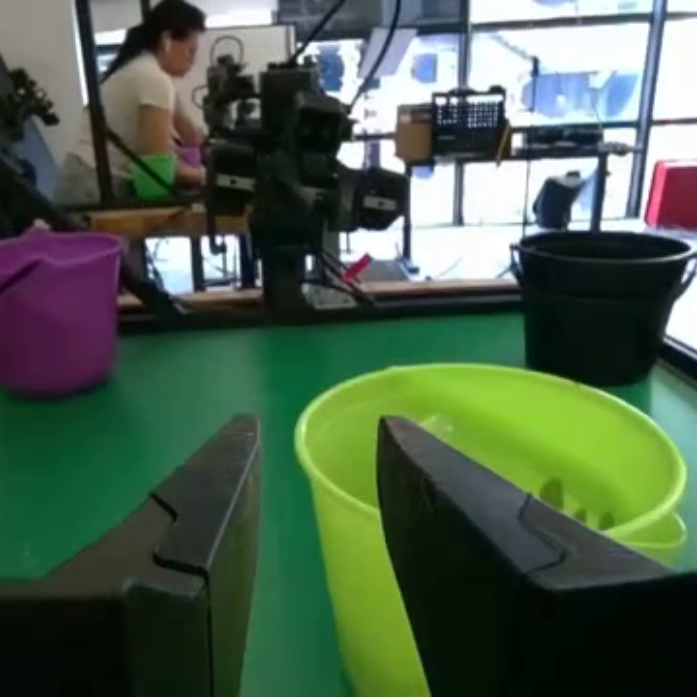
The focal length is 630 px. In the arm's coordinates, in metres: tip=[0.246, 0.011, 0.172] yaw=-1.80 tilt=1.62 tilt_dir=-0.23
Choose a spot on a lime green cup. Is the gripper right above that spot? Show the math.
Lime green cup: at (554, 434)
Going straight down, the gripper lands: below the image
Offset right in the image ≈ 0.121 m
Offset up in the image ≈ 0.176 m
Image right, in the arm's axes = (cos(yaw), sin(yaw)) = (cos(-1.80), sin(-1.80)) = (-0.227, -0.974)
Image up, in the arm's axes = (-sin(yaw), cos(yaw)) = (0.974, -0.227)
Move = offset right × image right + offset up × image up = 0.121 × (-0.227, -0.974) + 0.176 × (0.974, -0.227) = (0.144, -0.158) m
New position = tip + move = (0.246, 0.011) + (0.144, -0.158) = (0.390, -0.147) m
Distance to move = √(0.144² + (-0.158)²) = 0.214 m
Lined up (within 0.02 m)? 0.214 ≥ 0.02, so no
